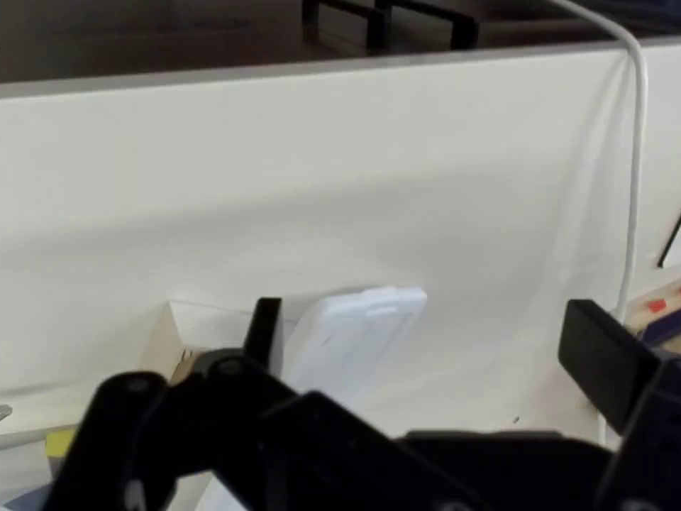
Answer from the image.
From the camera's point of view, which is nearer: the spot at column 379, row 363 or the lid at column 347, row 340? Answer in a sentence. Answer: In the depth comparison of the spot at column 379, row 363 and the lid at column 347, row 340, the closer one is the lid at column 347, row 340.
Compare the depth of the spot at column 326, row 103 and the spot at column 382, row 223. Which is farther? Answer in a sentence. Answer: Of the spot at column 326, row 103 and the spot at column 382, row 223, the camera is farther from the spot at column 382, row 223.
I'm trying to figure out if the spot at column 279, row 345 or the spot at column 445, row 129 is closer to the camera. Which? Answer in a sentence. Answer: When the spot at column 279, row 345 and the spot at column 445, row 129 are compared by distance to the camera, the closer is the spot at column 279, row 345.
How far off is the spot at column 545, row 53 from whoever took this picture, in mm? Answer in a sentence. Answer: The spot at column 545, row 53 sits 496 mm from the camera.
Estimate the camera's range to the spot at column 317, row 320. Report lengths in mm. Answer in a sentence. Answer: In this image, the depth of the spot at column 317, row 320 is roughly 410 mm.
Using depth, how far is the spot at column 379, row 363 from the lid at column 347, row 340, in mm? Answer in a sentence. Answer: The actual distance between the spot at column 379, row 363 and the lid at column 347, row 340 is close to 115 mm.
